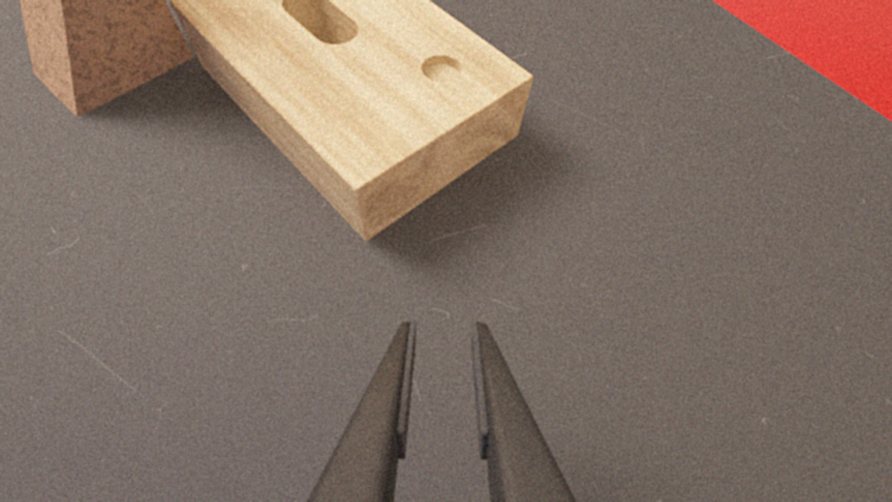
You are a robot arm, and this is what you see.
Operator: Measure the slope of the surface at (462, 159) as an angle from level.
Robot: Approximately 90 deg.
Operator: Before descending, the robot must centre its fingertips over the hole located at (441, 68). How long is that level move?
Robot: Approximately 126 millimeters.
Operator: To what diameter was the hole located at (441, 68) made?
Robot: Approximately 18 millimeters.
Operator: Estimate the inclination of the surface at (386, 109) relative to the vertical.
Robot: Approximately 90 deg.
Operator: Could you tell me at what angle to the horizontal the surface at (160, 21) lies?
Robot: Approximately 90 deg.
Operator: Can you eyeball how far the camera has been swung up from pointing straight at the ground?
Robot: Approximately 29 deg.
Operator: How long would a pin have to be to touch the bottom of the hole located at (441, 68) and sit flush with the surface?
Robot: Approximately 5 millimeters.
